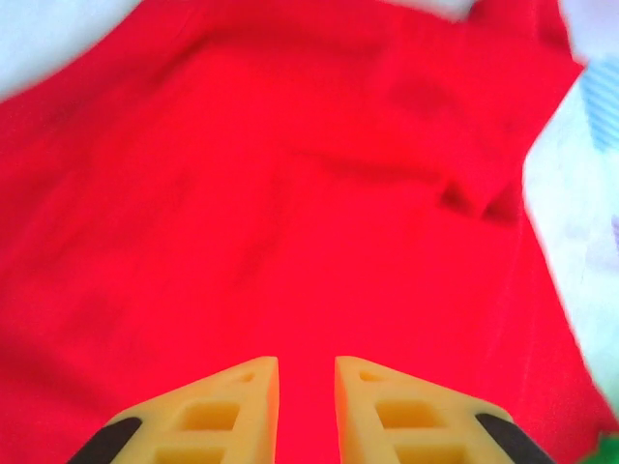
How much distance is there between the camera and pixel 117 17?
0.166 m

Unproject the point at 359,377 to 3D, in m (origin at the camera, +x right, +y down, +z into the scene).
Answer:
(0.011, 0.029, 0.077)

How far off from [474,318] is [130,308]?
24.5 centimetres

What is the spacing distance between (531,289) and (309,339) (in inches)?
8.50

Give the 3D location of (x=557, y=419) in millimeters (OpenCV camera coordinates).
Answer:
(280, 205, 414)

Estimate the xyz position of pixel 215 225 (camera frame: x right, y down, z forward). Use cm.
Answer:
(-4.9, -0.4, 21.2)

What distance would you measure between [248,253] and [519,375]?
0.295 meters

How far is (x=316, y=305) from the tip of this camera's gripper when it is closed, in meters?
0.151

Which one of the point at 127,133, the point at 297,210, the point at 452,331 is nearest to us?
the point at 127,133

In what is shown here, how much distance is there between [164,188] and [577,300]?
0.403m

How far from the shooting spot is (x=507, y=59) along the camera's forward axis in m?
0.253

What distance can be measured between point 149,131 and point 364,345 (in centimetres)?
19.0

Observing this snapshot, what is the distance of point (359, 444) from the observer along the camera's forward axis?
2.31 inches

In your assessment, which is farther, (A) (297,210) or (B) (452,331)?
(B) (452,331)

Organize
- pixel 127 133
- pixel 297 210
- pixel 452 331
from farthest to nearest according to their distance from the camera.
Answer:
pixel 452 331, pixel 297 210, pixel 127 133

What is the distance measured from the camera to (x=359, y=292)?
0.254 meters

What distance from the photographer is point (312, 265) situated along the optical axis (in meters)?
0.236

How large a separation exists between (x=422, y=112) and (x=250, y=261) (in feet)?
0.459

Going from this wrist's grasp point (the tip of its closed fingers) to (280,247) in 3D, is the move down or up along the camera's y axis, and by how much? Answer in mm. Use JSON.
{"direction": "up", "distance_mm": 26}

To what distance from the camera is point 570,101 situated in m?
0.301

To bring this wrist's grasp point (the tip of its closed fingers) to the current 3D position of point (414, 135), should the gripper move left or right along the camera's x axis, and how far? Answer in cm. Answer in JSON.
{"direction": "right", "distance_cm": 6.8}

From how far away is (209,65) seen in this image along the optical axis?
18.6cm

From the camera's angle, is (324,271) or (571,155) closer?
(324,271)

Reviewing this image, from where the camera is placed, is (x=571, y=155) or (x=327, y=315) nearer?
(x=327, y=315)

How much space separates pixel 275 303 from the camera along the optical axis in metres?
0.232

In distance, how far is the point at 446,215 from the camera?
0.875 ft

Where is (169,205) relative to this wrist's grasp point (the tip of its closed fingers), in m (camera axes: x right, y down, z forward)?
(-0.071, -0.050, 0.105)
